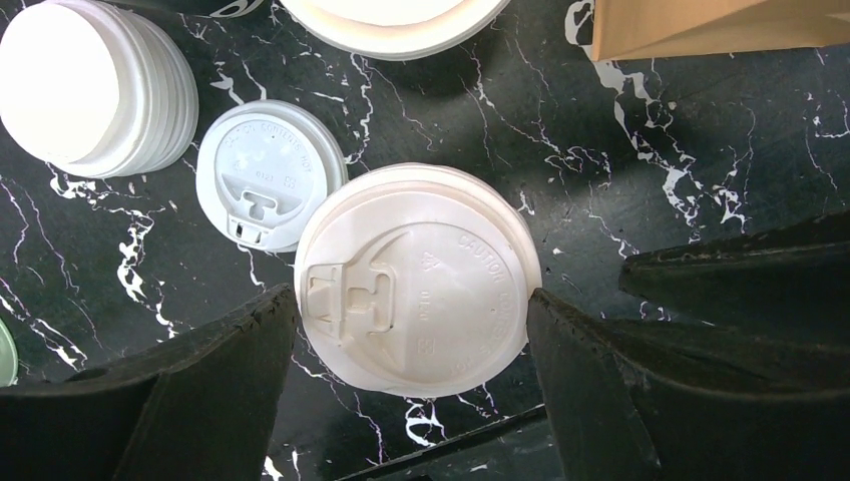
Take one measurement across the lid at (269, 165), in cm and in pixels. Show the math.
Physical size ≈ 8.5 cm
Endpoints: (221, 231), (308, 113)
Size in pixels = √((308 - 221)² + (231 - 113)²) = 147 px
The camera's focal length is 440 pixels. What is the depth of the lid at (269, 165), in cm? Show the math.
Depth = focal length · physical size / size in pixels = 440 · 8.5 / 147 = 25.4 cm
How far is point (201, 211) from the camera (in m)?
0.273
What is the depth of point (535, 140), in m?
0.240
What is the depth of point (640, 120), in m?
0.232
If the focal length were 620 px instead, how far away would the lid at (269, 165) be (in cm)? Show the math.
Depth = focal length · physical size / size in pixels = 620 · 8.5 / 147 = 35.9 cm
